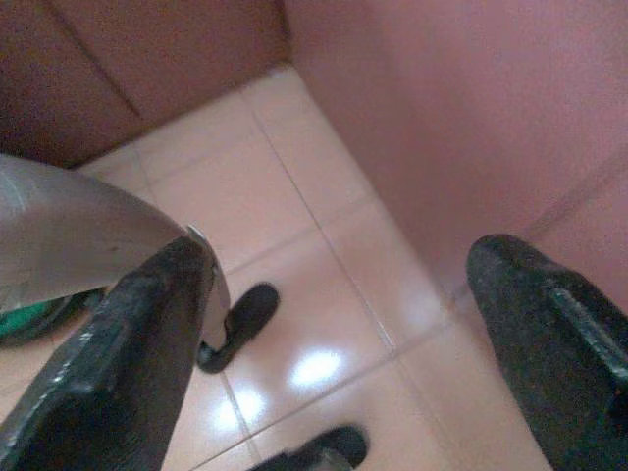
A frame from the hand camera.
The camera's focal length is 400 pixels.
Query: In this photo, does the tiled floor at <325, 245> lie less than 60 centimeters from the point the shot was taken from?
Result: nope
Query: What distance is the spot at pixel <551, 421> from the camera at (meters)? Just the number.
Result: 0.072
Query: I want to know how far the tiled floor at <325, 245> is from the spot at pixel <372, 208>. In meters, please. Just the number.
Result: 0.123
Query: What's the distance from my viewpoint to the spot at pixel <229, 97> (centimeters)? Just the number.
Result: 96.6
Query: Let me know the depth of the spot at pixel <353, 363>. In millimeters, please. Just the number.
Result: 702
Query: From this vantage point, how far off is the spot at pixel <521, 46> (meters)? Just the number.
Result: 0.289
